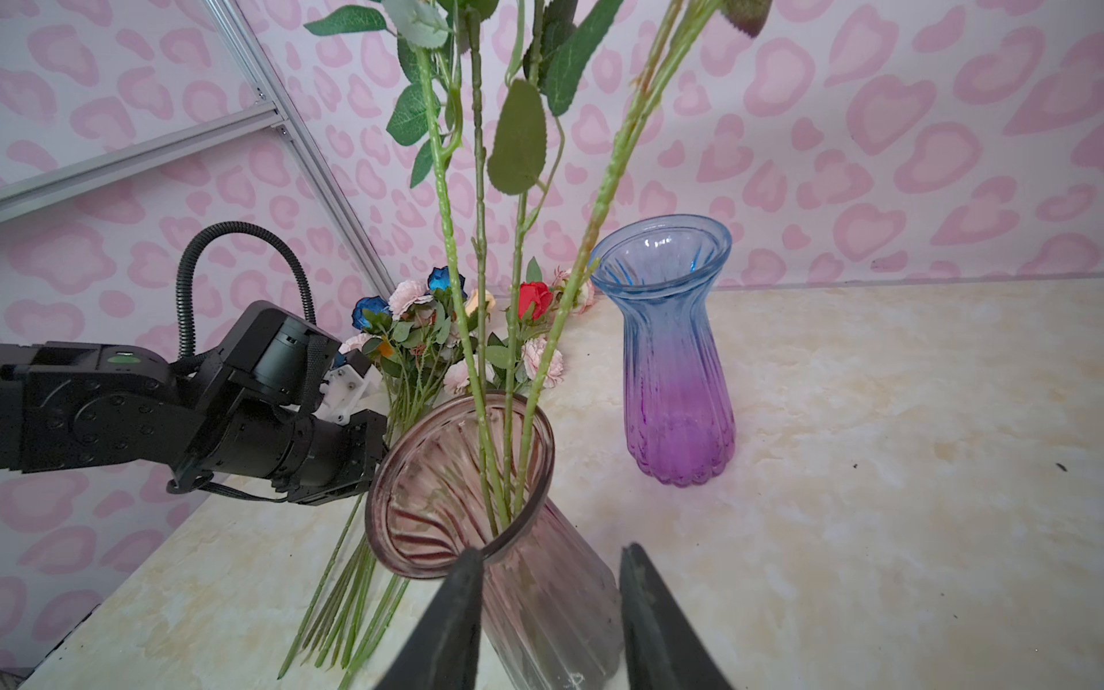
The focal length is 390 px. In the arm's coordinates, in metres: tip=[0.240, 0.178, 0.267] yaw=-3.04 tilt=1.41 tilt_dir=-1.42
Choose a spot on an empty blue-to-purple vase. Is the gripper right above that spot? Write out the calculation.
Empty blue-to-purple vase: at (674, 370)
Spot straight below the gripper: below the image
Offset right in the image ≈ 0.069 m
Offset up in the image ≈ 0.183 m
Image right, in the arm's axes = (cos(yaw), sin(yaw)) = (cos(-3.04), sin(-3.04)) = (-0.995, -0.101)
Image up, in the arm's axes = (-sin(yaw), cos(yaw)) = (0.101, -0.995)
Move = offset right * image right + offset up * image up = 0.069 * (-0.995, -0.101) + 0.183 * (0.101, -0.995) = (-0.050, -0.189) m
Target = tip + move = (0.240, 0.178) + (-0.050, -0.189) = (0.190, -0.011) m
Distance to move = sqrt((-0.050)^2 + (-0.189)^2) = 0.196 m
Lined up (within 0.02 m)? 0.196 >= 0.02, so no
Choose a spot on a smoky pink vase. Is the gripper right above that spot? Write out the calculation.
Smoky pink vase: at (538, 585)
Spot straight below the gripper: below the image
Offset right in the image ≈ -0.040 m
Offset up in the image ≈ 0.049 m
Image right, in the arm's axes = (cos(yaw), sin(yaw)) = (cos(-3.04), sin(-3.04)) = (-0.995, -0.101)
Image up, in the arm's axes = (-sin(yaw), cos(yaw)) = (0.101, -0.995)
Move = offset right * image right + offset up * image up = -0.040 * (-0.995, -0.101) + 0.049 * (0.101, -0.995) = (0.045, -0.045) m
Target = tip + move = (0.240, 0.178) + (0.045, -0.045) = (0.285, 0.133) m
Distance to move = sqrt(0.045^2 + (-0.045)^2) = 0.064 m
Lined up (within 0.02 m)? 0.064 >= 0.02, so no
